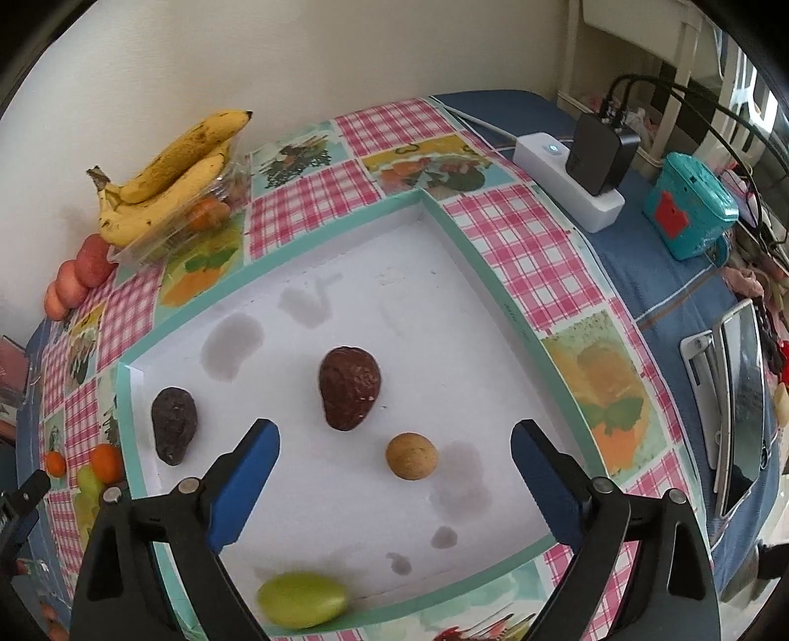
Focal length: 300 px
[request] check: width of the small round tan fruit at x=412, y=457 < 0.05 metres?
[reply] yes
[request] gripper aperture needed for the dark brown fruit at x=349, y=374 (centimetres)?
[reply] 3.1 centimetres
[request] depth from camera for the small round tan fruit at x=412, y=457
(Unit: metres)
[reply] 0.137 metres
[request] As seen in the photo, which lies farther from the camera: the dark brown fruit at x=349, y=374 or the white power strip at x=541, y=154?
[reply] the white power strip
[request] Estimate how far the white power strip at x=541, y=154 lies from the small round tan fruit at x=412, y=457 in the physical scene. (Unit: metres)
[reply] 0.264 metres
